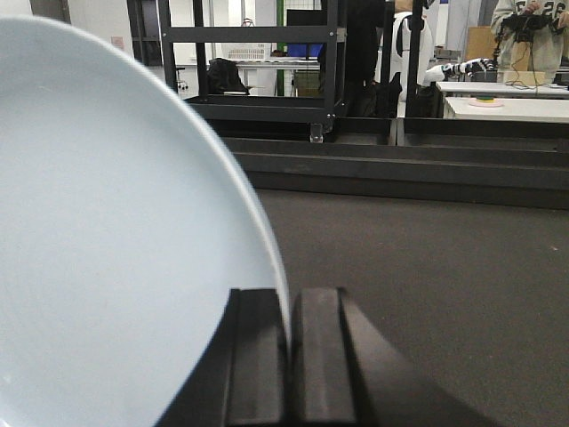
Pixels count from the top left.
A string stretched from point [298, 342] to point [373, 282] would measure 59 cm.
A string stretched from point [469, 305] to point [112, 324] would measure 55 cm.
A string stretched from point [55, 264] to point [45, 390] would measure 4 cm.
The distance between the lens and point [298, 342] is 9 cm.
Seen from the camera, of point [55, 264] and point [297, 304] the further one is point [55, 264].
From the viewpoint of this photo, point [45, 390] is 15 cm away.
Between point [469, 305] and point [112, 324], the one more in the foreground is point [112, 324].
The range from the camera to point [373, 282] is 65 cm.
